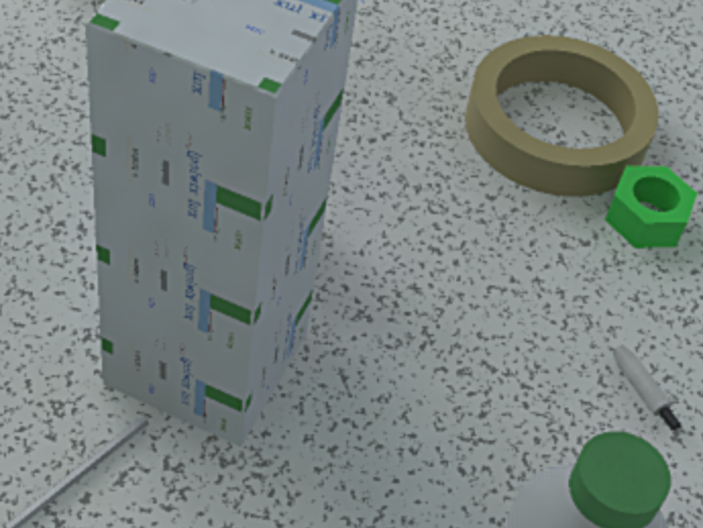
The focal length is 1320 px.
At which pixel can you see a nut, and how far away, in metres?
(646, 221), 0.669 metres

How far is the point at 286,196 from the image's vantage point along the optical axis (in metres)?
0.48

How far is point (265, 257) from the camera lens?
489 millimetres

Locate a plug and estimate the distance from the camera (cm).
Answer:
(644, 386), 61.9 cm

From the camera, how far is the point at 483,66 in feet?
2.38

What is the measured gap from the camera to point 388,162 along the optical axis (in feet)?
2.31
